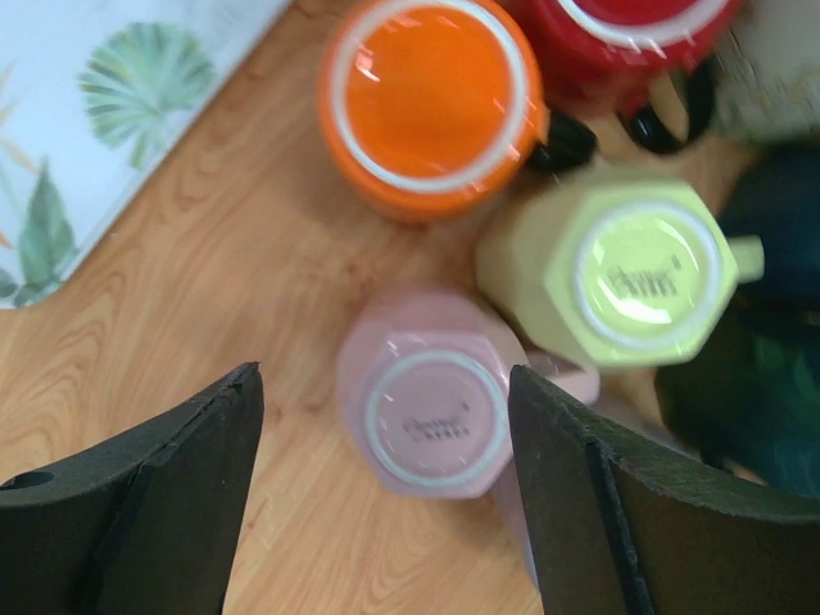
Moving the leaf-print tray seen at <18, 102> toward the orange mug: is that a move to the left or to the right in this view? Right.
moving the gripper 200 millimetres forward: do the fingertips end up short of the orange mug? No.
